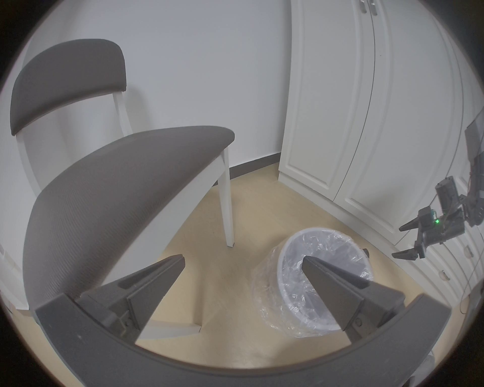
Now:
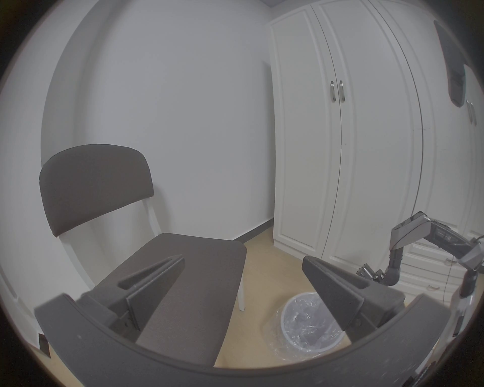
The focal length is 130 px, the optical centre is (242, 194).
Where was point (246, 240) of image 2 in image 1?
[246, 171]
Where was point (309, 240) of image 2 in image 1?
[323, 174]
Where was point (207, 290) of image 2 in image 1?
[135, 165]
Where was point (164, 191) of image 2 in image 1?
[145, 95]
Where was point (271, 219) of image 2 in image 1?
[279, 152]
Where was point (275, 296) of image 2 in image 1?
[273, 235]
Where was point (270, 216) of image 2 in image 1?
[278, 148]
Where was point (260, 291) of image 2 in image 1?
[255, 226]
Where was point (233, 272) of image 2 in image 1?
[194, 146]
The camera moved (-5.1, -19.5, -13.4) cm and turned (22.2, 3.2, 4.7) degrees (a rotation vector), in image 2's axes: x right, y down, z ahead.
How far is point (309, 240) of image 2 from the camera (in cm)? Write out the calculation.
In image 1: (323, 174)
Lens distortion: too large to triangulate
Estimated depth ≈ 75.6 cm
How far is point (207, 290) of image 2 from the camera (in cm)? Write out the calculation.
In image 1: (135, 165)
Lens distortion: too large to triangulate
Estimated depth ≈ 25.0 cm
